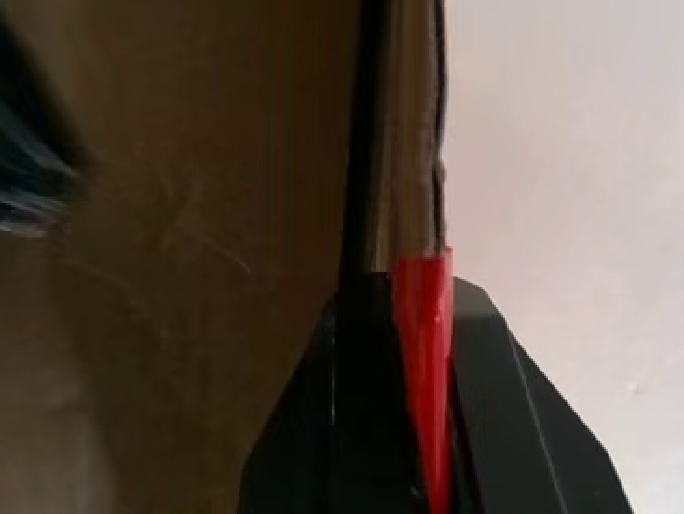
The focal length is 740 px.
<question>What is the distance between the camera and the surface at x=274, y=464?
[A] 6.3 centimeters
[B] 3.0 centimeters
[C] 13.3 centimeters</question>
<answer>A</answer>
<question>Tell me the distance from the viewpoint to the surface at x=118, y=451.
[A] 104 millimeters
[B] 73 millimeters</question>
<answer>A</answer>
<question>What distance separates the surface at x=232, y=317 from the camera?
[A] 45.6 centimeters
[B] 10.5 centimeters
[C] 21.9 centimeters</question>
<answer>B</answer>
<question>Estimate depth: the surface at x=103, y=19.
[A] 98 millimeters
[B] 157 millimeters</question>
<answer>A</answer>
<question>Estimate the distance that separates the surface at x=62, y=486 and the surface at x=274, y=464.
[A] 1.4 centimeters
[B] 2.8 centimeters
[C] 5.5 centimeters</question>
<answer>C</answer>
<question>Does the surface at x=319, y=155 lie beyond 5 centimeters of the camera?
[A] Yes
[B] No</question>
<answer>A</answer>
